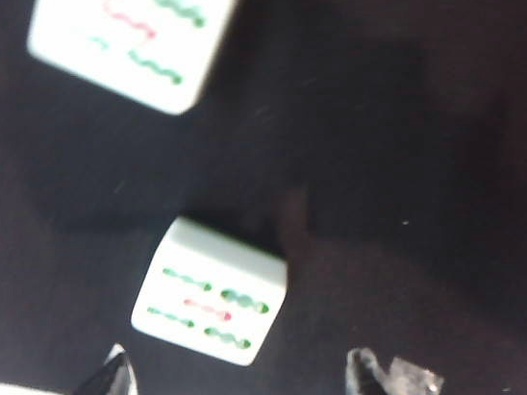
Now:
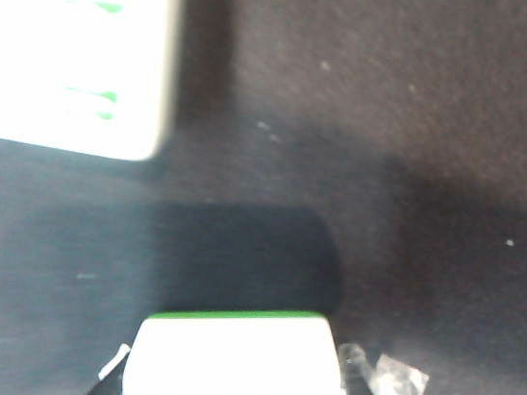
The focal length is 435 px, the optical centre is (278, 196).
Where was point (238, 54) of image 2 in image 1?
[253, 55]
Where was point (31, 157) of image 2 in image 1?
[103, 91]
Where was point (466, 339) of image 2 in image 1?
[368, 283]
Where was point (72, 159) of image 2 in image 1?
[130, 99]
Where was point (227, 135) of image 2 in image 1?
[235, 106]
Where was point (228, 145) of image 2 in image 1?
[234, 112]
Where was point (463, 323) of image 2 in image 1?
[367, 270]
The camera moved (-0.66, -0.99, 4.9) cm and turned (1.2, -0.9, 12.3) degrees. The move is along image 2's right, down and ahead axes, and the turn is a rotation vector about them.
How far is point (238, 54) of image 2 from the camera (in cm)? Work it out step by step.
In image 1: (253, 55)
Lens distortion: small
With the camera's turn undone = (253, 55) rotated by (-1.2, 0.9, -12.3) degrees = (232, 73)
Disparity in y = 73 − 54 = 19 px
Pixels from centre = 73 − 196 = -123 px
Depth = (focal length × move down − pixels from centre × move ahead) ÷ disparity = (435 × (-0.99) − (-123) × 4.9) ÷ 19 = (-430.65 − (-602.7)) ÷ 19 = 172.05 ÷ 19 = 9.1 cm
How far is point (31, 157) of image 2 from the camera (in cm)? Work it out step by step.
In image 1: (103, 91)
Lens distortion: small
With the camera's turn undone = (103, 91) rotated by (-1.2, 0.9, -12.3) degrees = (94, 140)
Disparity in x = 94 − 31 = 63 px
Pixels from centre = 94 − 278 = -184 px
Depth = (focal length × move right − pixels from centre × move ahead) ÷ disparity = (435 × (-0.66) − (-184) × 4.9) ÷ 63 = (-287.1 − (-901.6)) ÷ 63 = 614.5 ÷ 63 = 9.8 cm
